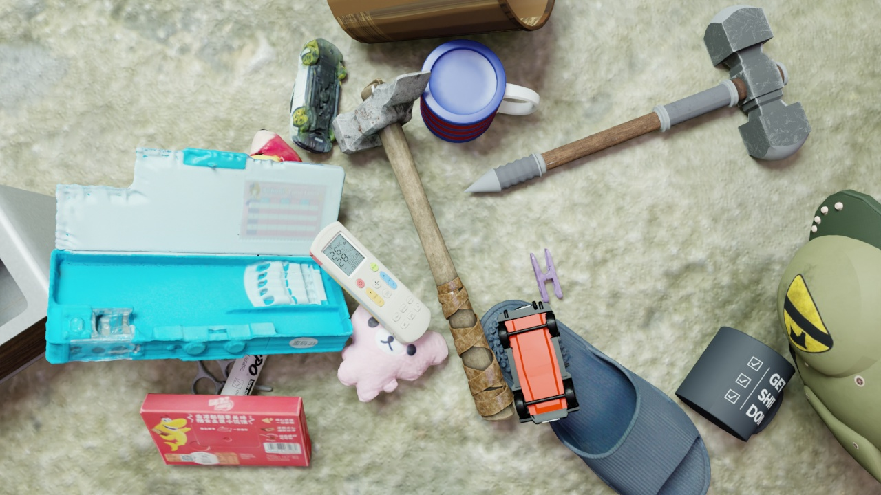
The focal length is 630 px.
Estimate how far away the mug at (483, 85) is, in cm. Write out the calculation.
Opposite edges: (420, 97), (539, 97)
True span across the view ≈ 11.0 cm
Span in pixels = 539 - 420 = 119 px
Distance = focal length × true span / span in pixels = 630 × 11.0 / 119 = 58.2 cm
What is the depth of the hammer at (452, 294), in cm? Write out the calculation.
Opposite edges: (399, 76), (488, 420)
True span across the view ≈ 31.5 cm
Span in pixels = √((488 - 399)² + (420 - 76)²) = 355 px
Distance = focal length × true span / span in pixels = 630 × 31.5 / 355 = 55.9 cm
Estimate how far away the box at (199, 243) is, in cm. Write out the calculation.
Opposite edges: (48, 289), (343, 291)
True span across the view ≈ 24.4 cm
Span in pixels = √((343 - 48)² + (291 - 289)²) = 295 px
Distance = focal length × true span / span in pixels = 630 × 24.4 / 295 = 52.1 cm
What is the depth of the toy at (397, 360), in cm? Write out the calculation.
Opposite edges: (351, 320), (448, 354)
True span across the view ≈ 9.4 cm
Span in pixels = √((448 - 351)² + (354 - 320)²) = 103 px
Distance = focal length × true span / span in pixels = 630 × 9.4 / 103 = 57.5 cm
